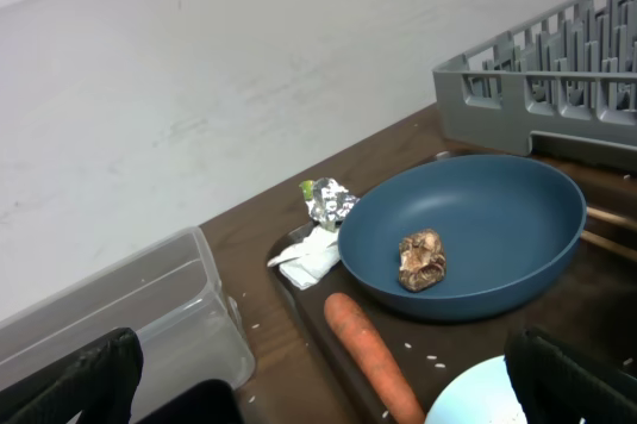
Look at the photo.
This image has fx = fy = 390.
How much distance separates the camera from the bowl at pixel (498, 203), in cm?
38.0 cm, roughly.
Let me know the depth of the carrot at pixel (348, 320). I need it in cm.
I'd say 29.6 cm.
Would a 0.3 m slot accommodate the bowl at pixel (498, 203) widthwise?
Yes.
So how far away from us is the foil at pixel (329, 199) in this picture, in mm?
466 mm from the camera.
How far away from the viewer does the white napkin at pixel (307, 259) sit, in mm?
Maybe 405 mm.
